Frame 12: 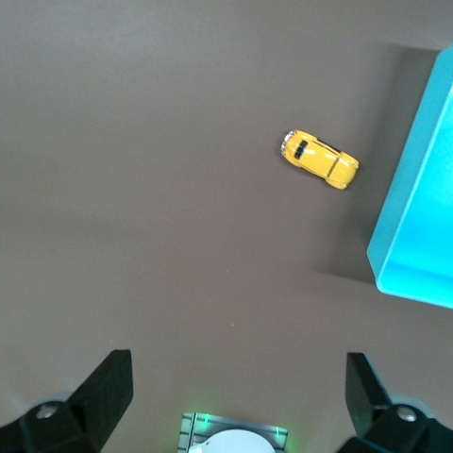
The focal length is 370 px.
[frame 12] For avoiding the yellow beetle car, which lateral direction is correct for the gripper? left
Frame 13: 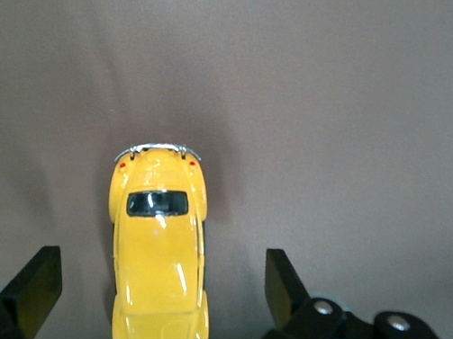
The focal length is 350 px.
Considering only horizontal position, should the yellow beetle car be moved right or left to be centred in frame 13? right
